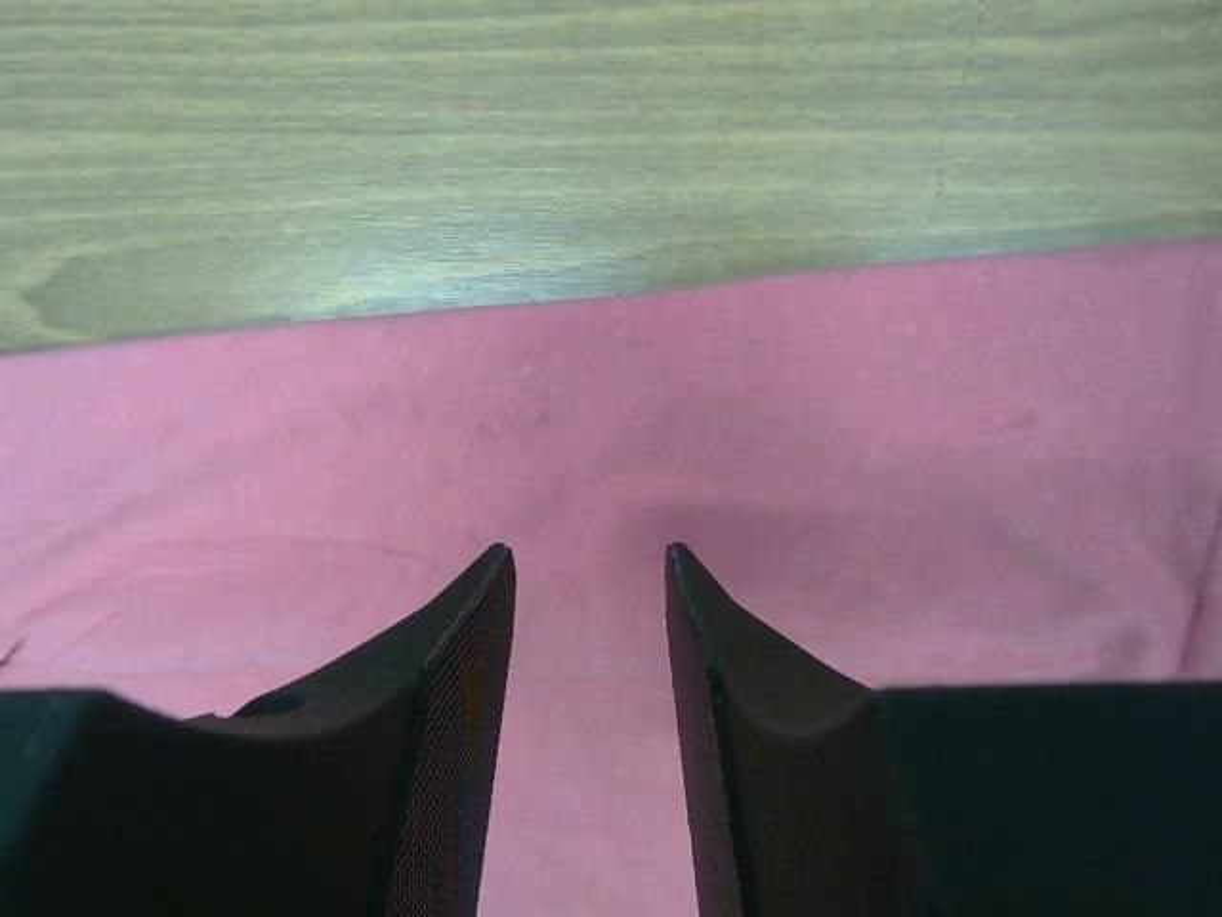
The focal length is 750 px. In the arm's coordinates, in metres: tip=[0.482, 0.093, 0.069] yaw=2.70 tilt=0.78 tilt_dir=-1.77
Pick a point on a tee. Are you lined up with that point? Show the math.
Tee: pixel (575, 440)
Where the gripper would land if it went straight down: (636, 515)
Offset right in the picture ≈ -0.017 m
Offset up in the picture ≈ 0.020 m
Picture right, in the arm's axes = (cos(yaw), sin(yaw)) = (cos(2.70), sin(2.70)) = (-0.904, 0.427)
Picture up, in the arm's axes = (-sin(yaw), cos(yaw)) = (-0.427, -0.904)
Move = offset right * picture right + offset up * picture up = -0.017 * (-0.904, 0.427) + 0.020 * (-0.427, -0.904) = (0.007, -0.025) m
Target = tip + move = (0.482, 0.093) + (0.007, -0.025) = (0.489, 0.068) m
Distance to move = sqrt(0.007^2 + (-0.025)^2) = 0.026 m
Lined up (within 0.02 m)? 0.026 >= 0.02, so no
